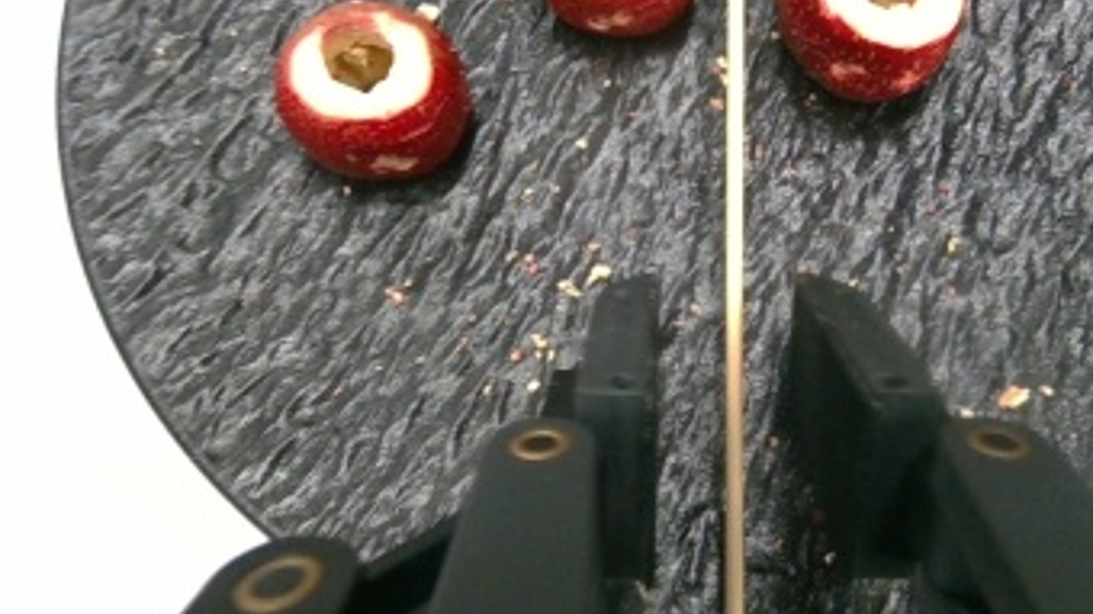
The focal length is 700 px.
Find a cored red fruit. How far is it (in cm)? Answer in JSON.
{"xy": [371, 85], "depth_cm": 11.1}
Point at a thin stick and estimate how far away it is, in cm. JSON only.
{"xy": [734, 525], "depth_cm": 10.6}
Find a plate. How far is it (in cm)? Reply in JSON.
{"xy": [1062, 207], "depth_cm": 12.0}
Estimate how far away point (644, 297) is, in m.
0.103
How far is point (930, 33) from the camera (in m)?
0.112
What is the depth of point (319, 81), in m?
0.106
